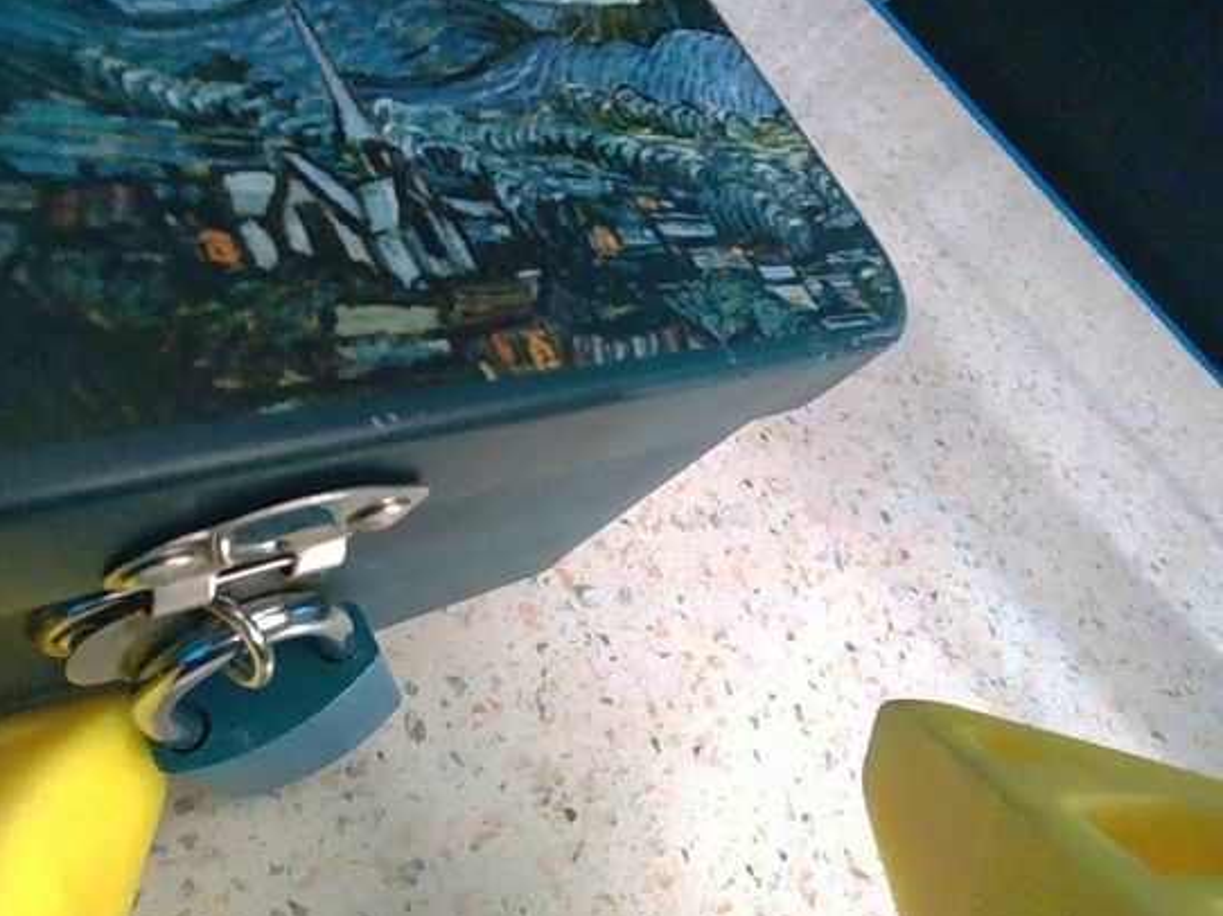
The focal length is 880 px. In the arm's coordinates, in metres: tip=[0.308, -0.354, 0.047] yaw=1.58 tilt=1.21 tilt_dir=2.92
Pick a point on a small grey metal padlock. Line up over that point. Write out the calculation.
Small grey metal padlock: pixel (285, 714)
Where the gripper would land: (378, 817)
Offset right in the image ≈ -0.022 m
Offset up in the image ≈ 0.002 m
Image right, in the arm's axes = (cos(yaw), sin(yaw)) = (cos(1.58), sin(1.58)) = (-0.009, 1.000)
Image up, in the arm's axes = (-sin(yaw), cos(yaw)) = (-1.000, -0.009)
Move = offset right × image right + offset up × image up = -0.022 × (-0.009, 1.000) + 0.002 × (-1.000, -0.009) = (-0.002, -0.022) m
Goal = tip + move = (0.308, -0.354) + (-0.002, -0.022) = (0.306, -0.376) m
Length of the move = √((-0.002)² + (-0.022)²) = 0.022 m
Already lined up (within 0.02 m)? 0.022 ≥ 0.02, so no
